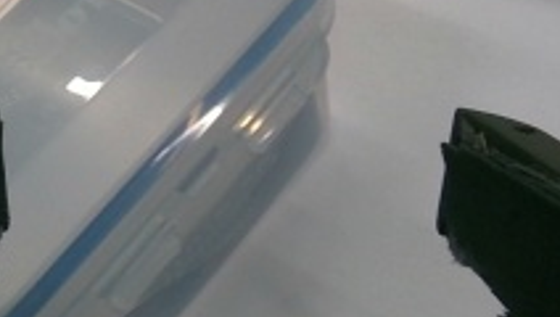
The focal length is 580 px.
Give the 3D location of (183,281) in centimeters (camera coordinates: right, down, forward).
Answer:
(-2.9, 3.7, 17.5)

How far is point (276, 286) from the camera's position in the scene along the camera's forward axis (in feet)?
0.56

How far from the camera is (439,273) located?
0.17m

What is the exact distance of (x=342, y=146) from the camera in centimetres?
18.9

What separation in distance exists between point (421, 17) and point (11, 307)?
0.16 m

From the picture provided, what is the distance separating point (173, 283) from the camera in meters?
0.17

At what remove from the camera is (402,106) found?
0.632 feet

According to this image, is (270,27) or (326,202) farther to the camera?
(326,202)

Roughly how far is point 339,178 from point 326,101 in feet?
0.09

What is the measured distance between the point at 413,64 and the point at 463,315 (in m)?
0.08

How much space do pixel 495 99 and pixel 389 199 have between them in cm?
4.7

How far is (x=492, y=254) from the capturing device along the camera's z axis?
0.304 ft

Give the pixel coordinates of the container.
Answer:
[51, 56]

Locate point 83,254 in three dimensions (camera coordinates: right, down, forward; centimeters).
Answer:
(-3.8, 1.9, 10.9)

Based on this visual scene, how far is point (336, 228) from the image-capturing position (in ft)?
0.58

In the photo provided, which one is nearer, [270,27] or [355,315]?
[270,27]

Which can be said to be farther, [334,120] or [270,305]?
[334,120]

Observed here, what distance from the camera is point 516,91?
0.19 metres
